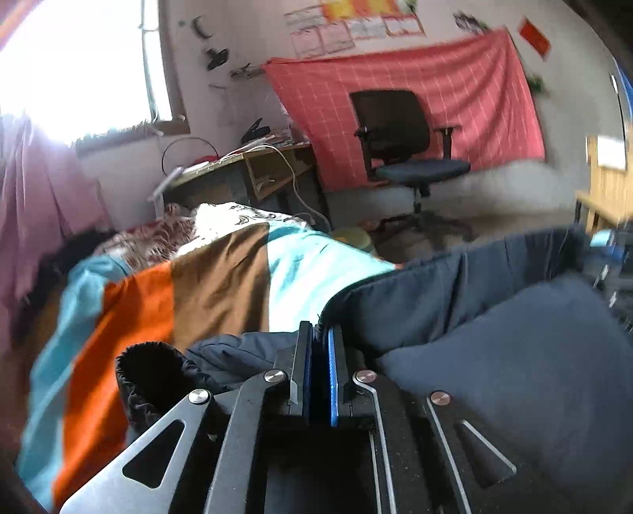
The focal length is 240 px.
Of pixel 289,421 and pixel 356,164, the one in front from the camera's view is pixel 289,421.
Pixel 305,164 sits 4 feet from the camera.
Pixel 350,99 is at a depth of 4 feet.
